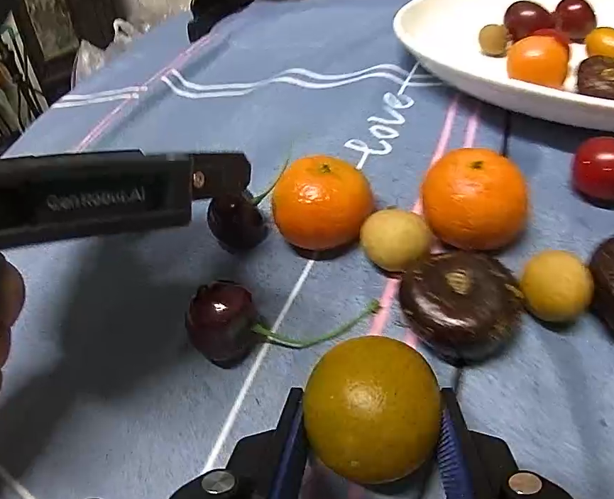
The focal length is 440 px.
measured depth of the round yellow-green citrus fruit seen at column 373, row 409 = 9.5 centimeters
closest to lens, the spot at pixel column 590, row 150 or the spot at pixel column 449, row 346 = the spot at pixel column 449, row 346
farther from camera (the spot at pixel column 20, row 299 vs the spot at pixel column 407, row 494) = the spot at pixel column 20, row 299
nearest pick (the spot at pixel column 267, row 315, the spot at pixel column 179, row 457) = the spot at pixel column 179, row 457
